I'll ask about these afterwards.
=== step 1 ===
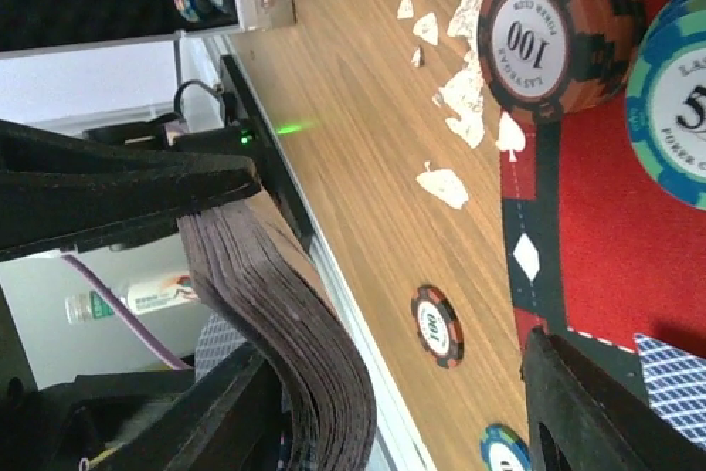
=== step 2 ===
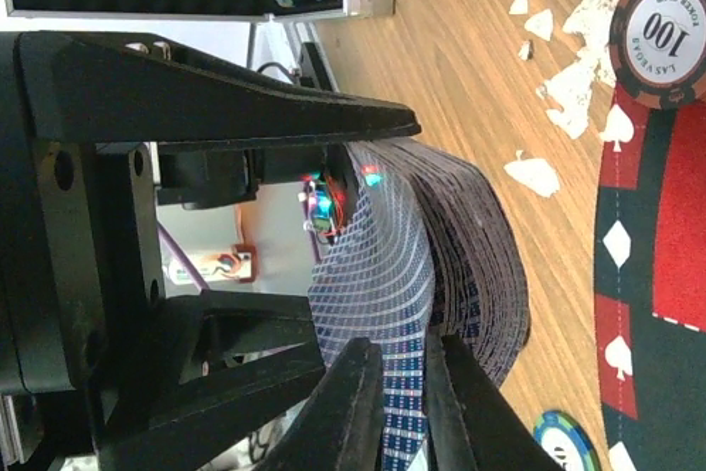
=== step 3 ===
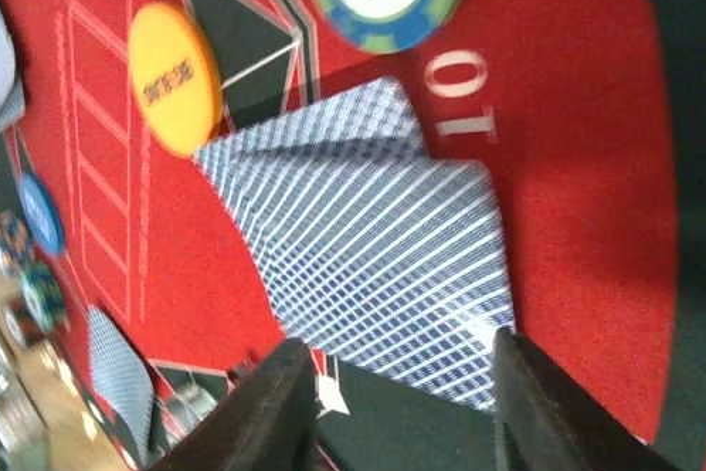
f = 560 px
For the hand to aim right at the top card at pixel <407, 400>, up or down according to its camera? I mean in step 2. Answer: down
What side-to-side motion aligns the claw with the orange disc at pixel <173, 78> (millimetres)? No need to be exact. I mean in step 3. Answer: 71 to the left
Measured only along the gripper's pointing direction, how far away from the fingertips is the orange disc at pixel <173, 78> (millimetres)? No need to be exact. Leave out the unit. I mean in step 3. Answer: 95
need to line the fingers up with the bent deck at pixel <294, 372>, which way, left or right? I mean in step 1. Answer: left
